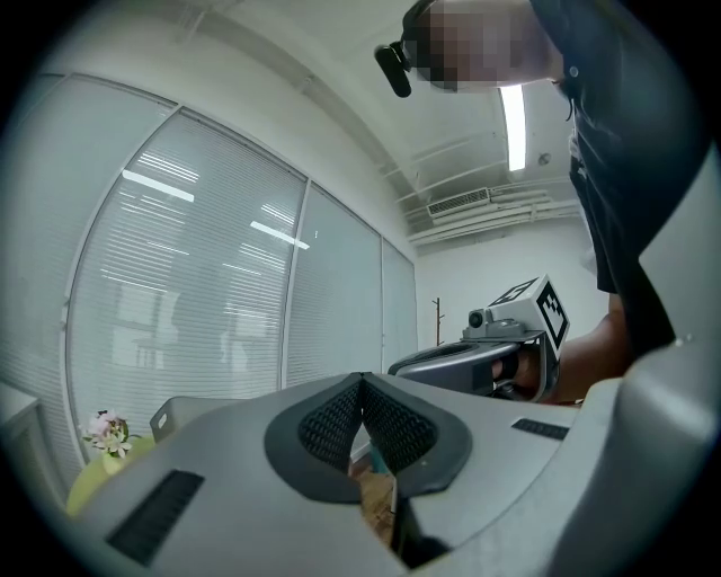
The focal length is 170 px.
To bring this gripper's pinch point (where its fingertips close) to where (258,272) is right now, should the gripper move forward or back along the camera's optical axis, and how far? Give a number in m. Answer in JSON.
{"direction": "forward", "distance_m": 0.757}

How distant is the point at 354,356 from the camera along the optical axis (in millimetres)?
1381

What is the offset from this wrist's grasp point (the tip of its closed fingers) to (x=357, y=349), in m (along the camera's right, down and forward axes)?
(-0.031, 0.458, 1.317)

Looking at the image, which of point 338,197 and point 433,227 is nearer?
point 338,197

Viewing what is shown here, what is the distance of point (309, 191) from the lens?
3.964 ft

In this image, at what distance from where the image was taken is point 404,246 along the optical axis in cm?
257.0

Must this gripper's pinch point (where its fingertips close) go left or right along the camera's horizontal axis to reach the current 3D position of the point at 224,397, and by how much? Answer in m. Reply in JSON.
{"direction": "left", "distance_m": 0.675}

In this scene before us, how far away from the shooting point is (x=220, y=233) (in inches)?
27.97

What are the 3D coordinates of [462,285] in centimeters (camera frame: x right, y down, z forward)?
(162.0, -8.2, 247.4)

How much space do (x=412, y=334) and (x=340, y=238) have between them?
1749 mm

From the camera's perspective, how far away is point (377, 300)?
5.824 feet

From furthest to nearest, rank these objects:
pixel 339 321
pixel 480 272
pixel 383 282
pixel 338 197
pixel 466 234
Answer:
pixel 466 234
pixel 480 272
pixel 383 282
pixel 338 197
pixel 339 321

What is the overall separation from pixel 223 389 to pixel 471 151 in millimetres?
3373

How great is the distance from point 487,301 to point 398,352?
1.59 m

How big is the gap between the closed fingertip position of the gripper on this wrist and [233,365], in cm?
92.1

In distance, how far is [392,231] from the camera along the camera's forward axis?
7.554 ft

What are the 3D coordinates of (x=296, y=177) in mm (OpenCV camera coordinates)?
(-489, -876, 1130)

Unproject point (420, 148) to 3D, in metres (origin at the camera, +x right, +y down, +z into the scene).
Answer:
(0.792, -1.877, 1.786)

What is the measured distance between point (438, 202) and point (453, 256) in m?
0.95

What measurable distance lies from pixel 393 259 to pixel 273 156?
1.73 meters

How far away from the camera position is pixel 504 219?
6.486 feet

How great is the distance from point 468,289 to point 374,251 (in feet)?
5.53

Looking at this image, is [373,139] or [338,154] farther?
[373,139]

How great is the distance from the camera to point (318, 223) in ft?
4.10

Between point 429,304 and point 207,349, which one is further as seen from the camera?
point 429,304

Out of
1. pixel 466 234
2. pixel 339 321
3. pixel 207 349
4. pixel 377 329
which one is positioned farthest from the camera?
pixel 466 234

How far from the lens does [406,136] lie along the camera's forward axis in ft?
5.46
